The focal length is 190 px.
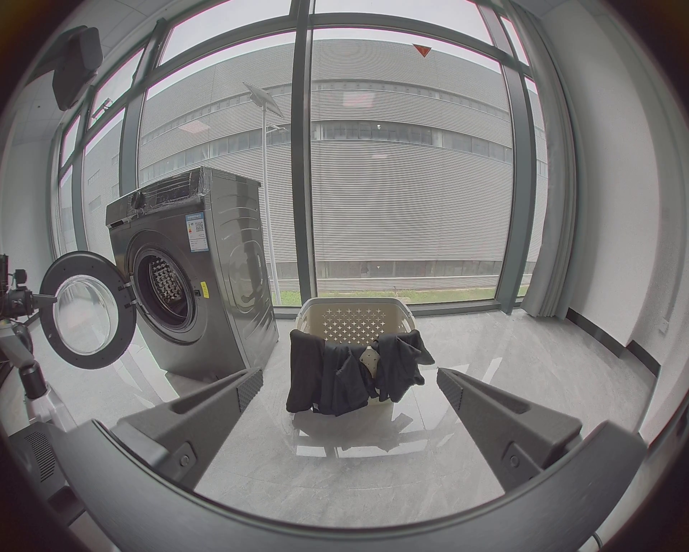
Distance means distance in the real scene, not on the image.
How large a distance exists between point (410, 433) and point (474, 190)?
4.543 feet

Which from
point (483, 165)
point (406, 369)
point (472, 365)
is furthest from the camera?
point (483, 165)

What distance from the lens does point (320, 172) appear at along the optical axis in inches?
39.18

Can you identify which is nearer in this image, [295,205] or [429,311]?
[295,205]

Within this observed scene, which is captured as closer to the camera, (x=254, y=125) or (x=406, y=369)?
(x=406, y=369)

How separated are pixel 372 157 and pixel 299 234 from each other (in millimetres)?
613

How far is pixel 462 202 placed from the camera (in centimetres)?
105.7

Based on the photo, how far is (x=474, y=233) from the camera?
1.128 m

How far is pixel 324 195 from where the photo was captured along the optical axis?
3.424ft

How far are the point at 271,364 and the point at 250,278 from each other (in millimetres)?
449

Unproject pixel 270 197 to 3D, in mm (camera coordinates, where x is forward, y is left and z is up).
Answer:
(1016, 444, 461)

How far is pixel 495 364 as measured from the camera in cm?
74.6

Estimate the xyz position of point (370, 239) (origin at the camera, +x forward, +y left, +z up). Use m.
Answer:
(1.139, -0.161, 0.221)

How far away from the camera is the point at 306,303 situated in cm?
70.2

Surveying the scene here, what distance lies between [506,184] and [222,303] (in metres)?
1.787

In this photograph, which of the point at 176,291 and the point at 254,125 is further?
the point at 254,125

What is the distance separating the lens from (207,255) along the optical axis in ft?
1.523

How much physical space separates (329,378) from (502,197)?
155.2cm

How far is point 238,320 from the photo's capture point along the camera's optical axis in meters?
0.599

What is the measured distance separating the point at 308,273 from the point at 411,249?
66.6cm

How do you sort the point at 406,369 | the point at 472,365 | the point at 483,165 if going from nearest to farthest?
the point at 406,369, the point at 472,365, the point at 483,165

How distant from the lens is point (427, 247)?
3.808ft

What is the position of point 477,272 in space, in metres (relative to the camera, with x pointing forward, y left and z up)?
(1.226, -0.995, 0.023)
